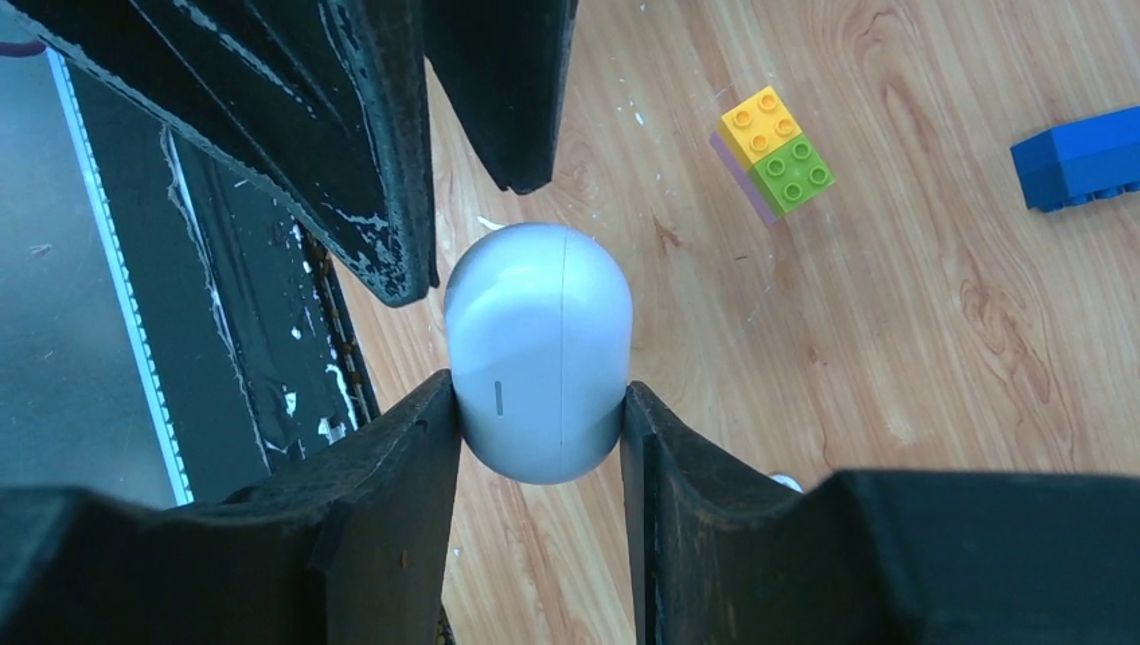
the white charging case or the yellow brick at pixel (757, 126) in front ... white charging case
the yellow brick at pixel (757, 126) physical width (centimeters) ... 3.6
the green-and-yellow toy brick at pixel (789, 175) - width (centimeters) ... 3.5
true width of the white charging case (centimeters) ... 3.8
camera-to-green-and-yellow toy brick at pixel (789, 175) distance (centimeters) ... 30.7
